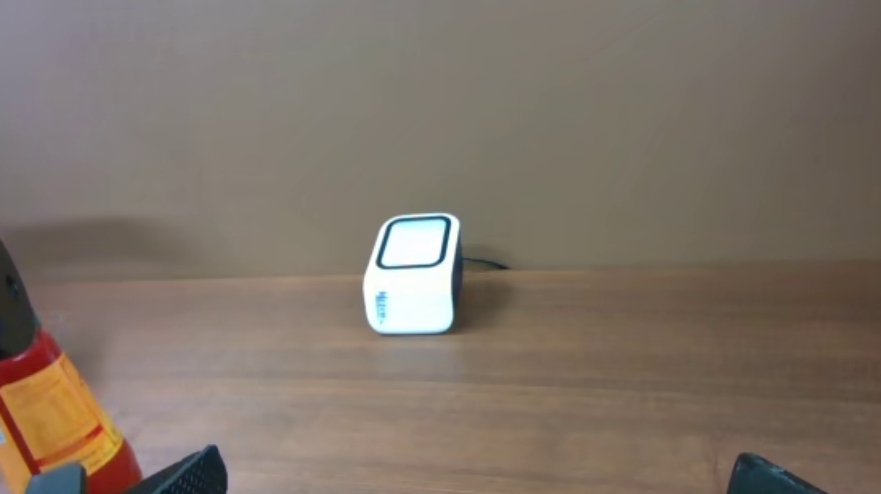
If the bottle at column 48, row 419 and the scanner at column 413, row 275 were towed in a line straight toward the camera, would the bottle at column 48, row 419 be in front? Yes
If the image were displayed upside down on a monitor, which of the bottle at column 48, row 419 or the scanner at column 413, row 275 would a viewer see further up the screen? The bottle
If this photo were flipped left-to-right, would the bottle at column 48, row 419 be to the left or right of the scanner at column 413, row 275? Right
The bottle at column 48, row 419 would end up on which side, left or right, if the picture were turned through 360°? Left
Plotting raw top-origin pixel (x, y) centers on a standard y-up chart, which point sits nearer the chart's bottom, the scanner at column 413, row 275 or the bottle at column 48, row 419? The scanner
